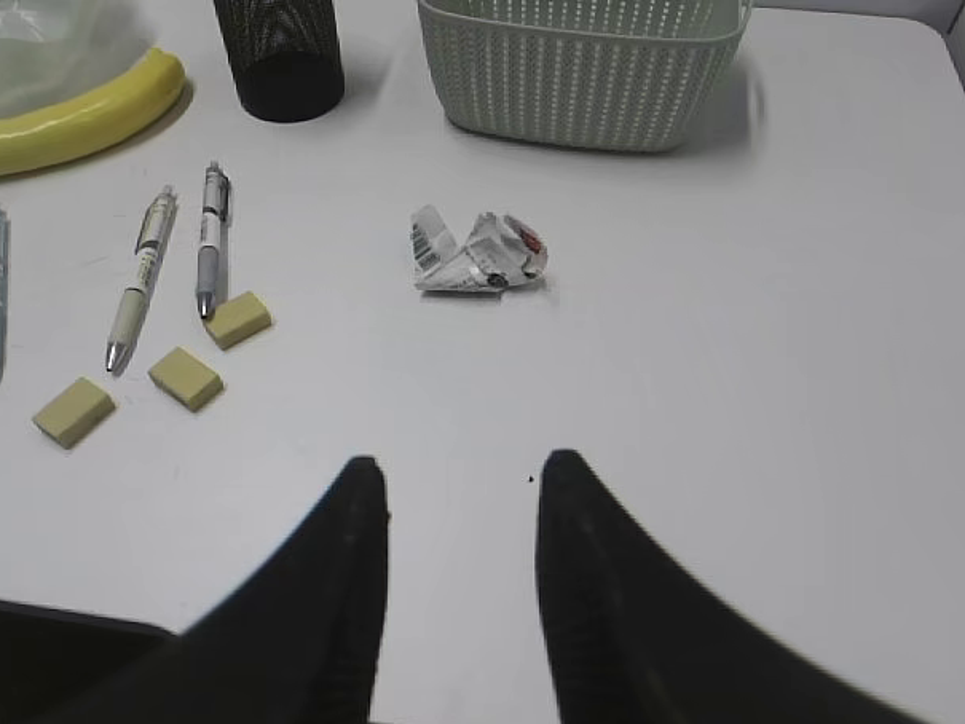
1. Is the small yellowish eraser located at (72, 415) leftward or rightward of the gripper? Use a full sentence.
Aligning the TCP with the small yellowish eraser located at (72, 415) requires a shift to the left.
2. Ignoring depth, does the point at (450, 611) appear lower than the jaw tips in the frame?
Yes.
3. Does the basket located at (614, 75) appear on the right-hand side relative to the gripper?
yes
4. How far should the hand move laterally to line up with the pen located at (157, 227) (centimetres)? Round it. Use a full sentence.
To line the gripper up with the pen located at (157, 227), it needs to move 17 cm left.
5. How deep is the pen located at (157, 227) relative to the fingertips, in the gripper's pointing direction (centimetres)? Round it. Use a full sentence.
The fingertips would come level with the pen located at (157, 227) after a forward move of 36 cm.
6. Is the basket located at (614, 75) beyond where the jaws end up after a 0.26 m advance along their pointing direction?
yes
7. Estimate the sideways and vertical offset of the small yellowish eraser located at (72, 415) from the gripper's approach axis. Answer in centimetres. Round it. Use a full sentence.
The sideways and vertical offset from the gripper's axis to the small yellowish eraser located at (72, 415) is 19 cm left and 11 cm down.
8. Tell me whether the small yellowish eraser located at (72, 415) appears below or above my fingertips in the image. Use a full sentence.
In the image, the small yellowish eraser located at (72, 415) is above the fingertips.
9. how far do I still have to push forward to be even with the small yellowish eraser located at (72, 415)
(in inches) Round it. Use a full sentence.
Measured along the approach axis, the fingertips are short of the small yellowish eraser located at (72, 415) by 9 in.
